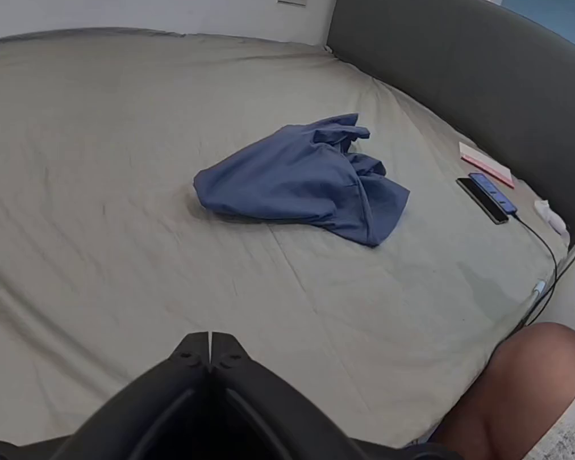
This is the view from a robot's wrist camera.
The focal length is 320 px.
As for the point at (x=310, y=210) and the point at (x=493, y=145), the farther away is the point at (x=493, y=145).
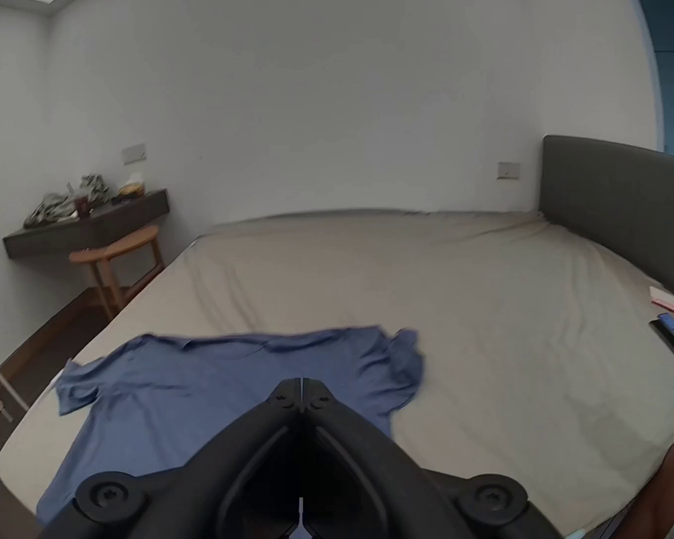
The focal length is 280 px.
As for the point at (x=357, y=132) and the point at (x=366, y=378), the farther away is the point at (x=357, y=132).
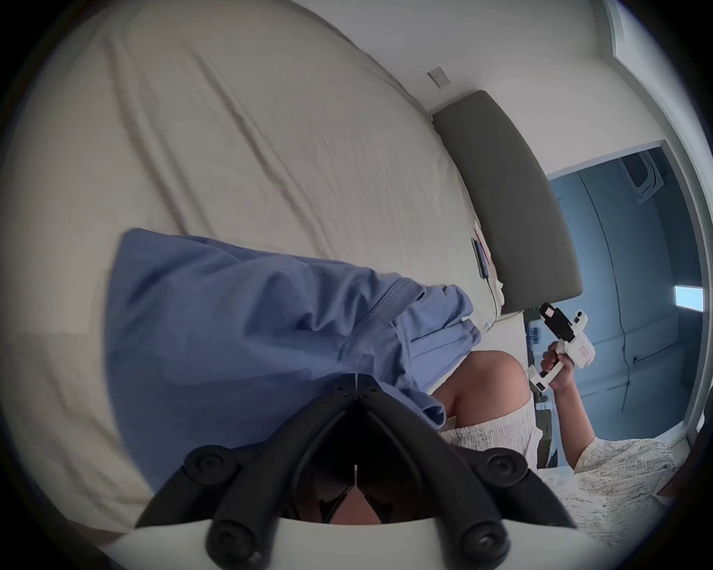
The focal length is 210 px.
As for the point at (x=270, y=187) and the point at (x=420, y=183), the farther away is the point at (x=420, y=183).
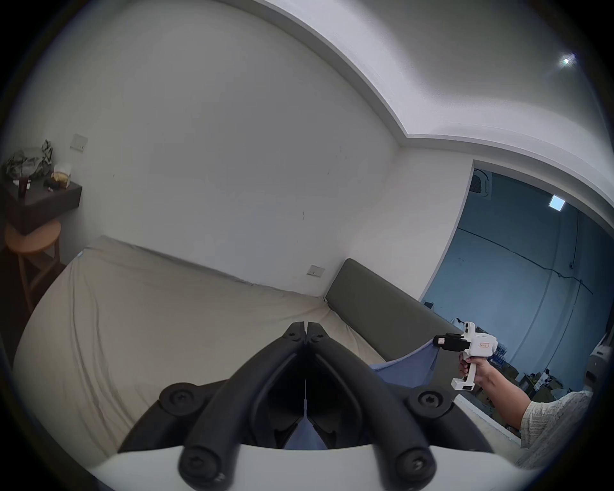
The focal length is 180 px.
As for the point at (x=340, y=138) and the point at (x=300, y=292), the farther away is the point at (x=300, y=292).
